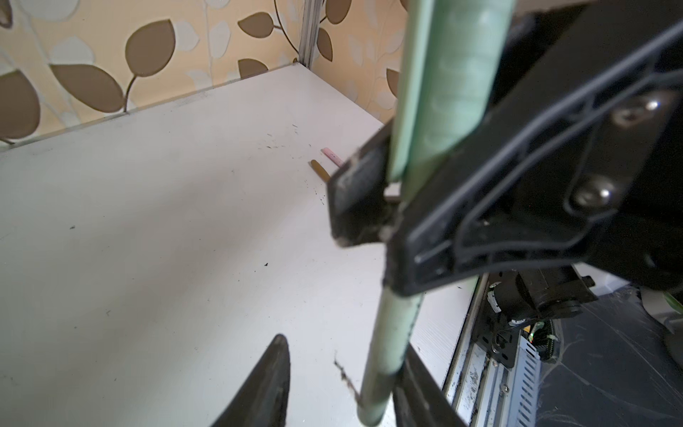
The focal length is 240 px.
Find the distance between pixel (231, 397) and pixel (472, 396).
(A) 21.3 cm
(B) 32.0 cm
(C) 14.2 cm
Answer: (B)
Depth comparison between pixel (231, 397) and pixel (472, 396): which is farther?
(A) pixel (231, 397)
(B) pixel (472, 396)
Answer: (B)
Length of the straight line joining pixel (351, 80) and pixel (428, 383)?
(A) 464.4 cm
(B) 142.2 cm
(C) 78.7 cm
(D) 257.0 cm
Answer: (C)
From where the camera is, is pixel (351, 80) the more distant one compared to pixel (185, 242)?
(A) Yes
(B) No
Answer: (A)
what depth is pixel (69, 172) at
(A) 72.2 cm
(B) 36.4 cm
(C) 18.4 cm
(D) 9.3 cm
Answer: (B)
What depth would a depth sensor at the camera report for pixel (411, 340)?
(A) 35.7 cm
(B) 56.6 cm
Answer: (A)
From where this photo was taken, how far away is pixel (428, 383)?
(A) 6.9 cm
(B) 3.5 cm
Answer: (A)
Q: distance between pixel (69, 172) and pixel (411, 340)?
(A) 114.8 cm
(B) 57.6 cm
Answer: (B)
